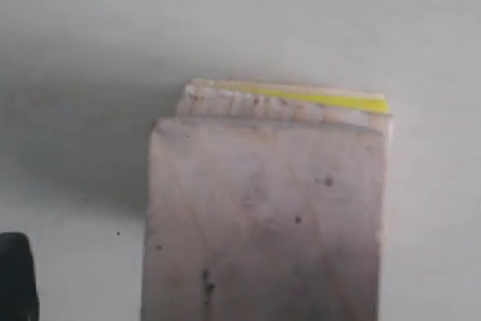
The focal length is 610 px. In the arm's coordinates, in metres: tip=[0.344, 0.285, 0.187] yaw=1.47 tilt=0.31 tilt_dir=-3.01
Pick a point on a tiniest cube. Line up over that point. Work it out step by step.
Tiniest cube: at (261, 244)
Spot straight below the gripper: (269, 275)
Offset right in the picture ≈ -0.001 m
Offset up in the picture ≈ 0.011 m
Picture right, in the arm's axes = (cos(yaw), sin(yaw)) = (cos(1.47), sin(1.47)) = (0.101, 0.995)
Picture up, in the arm's axes = (-sin(yaw), cos(yaw)) = (-0.995, 0.101)
Move = offset right × picture right + offset up × picture up = -0.001 × (0.101, 0.995) + 0.011 × (-0.995, 0.101) = (-0.011, 0.000) m
New position = tip + move = (0.344, 0.285) + (-0.011, 0.000) = (0.333, 0.285) m
Distance to move = √((-0.011)² + 0.000²) = 0.011 m
Lined up to begin with (within 0.02 m)? 0.011 < 0.02, so yes
